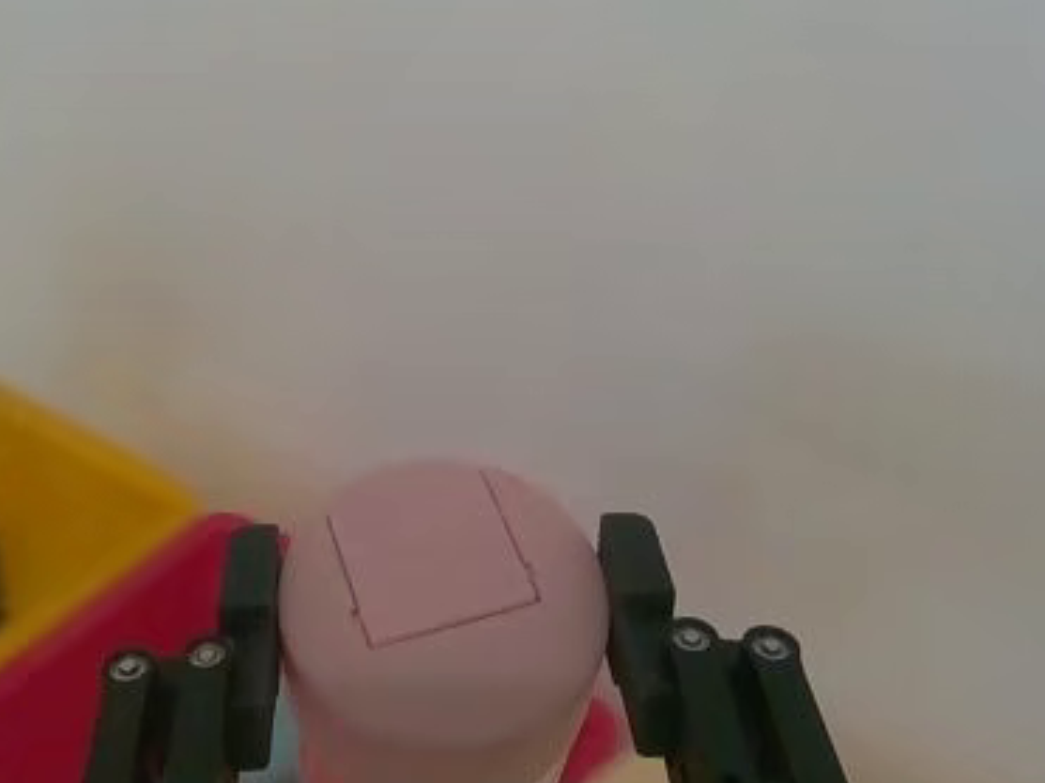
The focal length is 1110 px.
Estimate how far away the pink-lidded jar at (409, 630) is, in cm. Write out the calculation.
Real size: about 4.4 cm
Edge pixels: (284, 642), (604, 612)
Size in pixels = sqrt((604 - 284)^2 + (642 - 612)^2) = 321 px
Distance = focal length * real size / size in pixels = 1110 * 4.4 / 321 = 15.2 cm
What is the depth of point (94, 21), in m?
0.395
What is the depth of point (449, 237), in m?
0.350
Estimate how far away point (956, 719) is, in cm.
30.3
